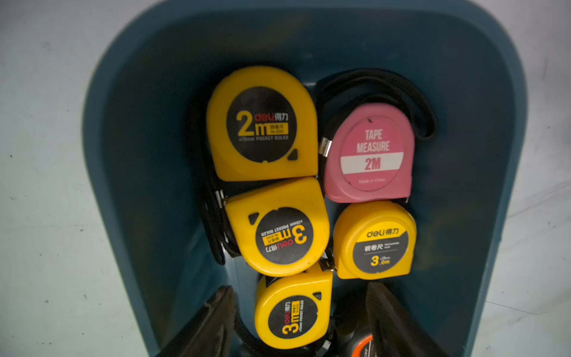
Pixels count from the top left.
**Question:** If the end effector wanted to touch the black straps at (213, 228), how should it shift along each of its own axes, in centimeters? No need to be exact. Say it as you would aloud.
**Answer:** Five centimetres left, one centimetre up, three centimetres forward.

